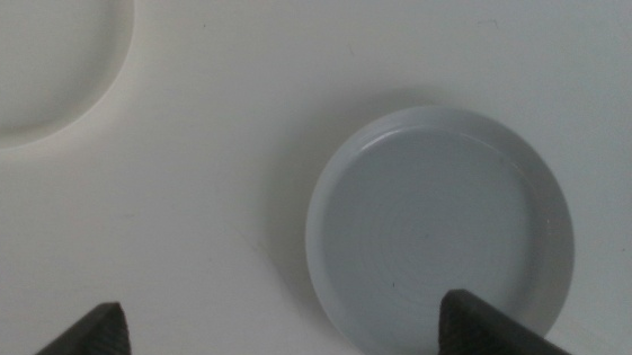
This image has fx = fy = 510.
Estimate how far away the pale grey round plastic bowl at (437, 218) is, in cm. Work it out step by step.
True size ≈ 18.0 cm
Edge pixels: (315, 289), (558, 185)
Apparent size = √((558 - 315)² + (289 - 185)²) = 264 px
Depth = focal length · true size / apparent size = 510 · 18.0 / 264 = 34.8 cm
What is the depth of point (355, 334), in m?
0.331
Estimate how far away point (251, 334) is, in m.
0.332
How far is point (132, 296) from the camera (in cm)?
32.9
